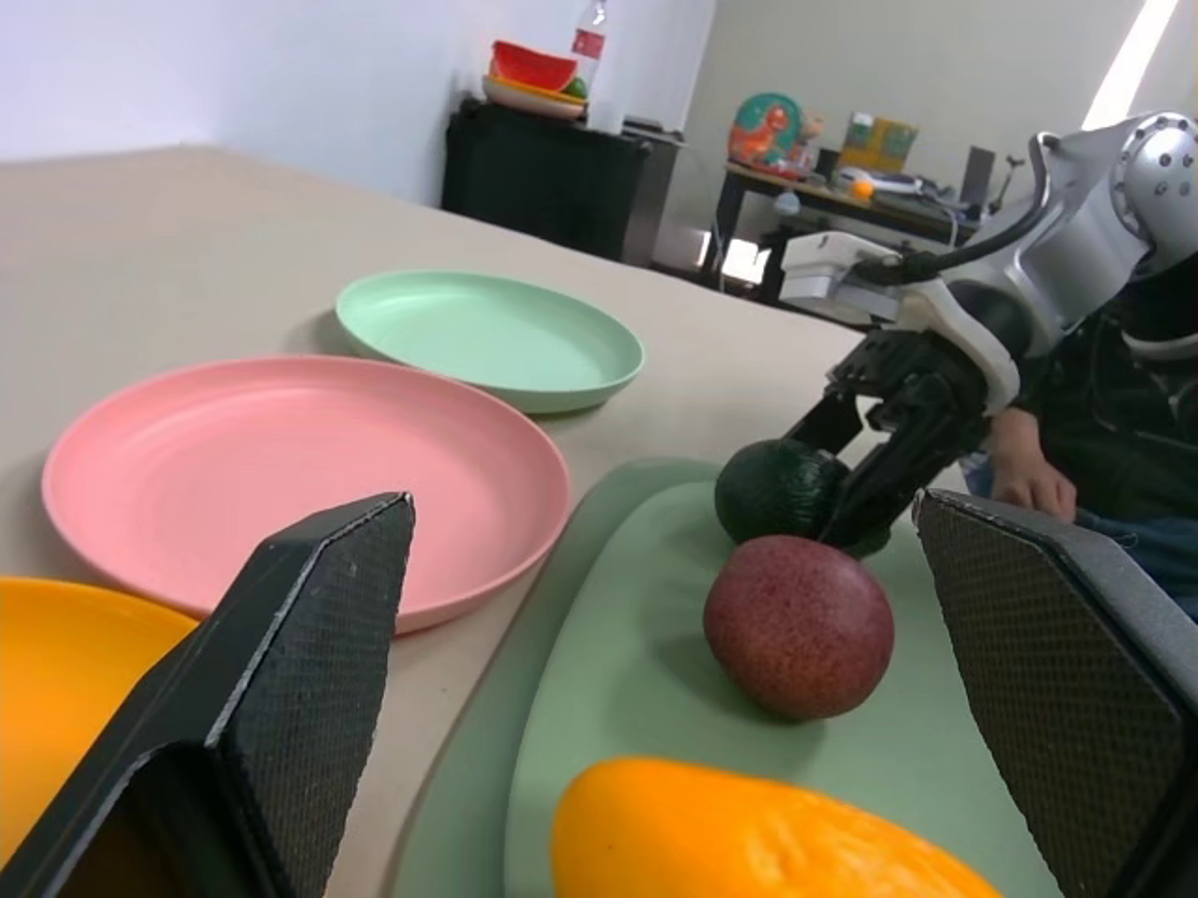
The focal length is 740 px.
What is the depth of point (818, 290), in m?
0.329
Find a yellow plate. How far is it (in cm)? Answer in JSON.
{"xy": [77, 644], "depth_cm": 20.2}
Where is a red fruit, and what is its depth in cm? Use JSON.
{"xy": [796, 618], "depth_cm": 22.7}
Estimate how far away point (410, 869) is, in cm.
17.4
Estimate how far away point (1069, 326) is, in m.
0.300
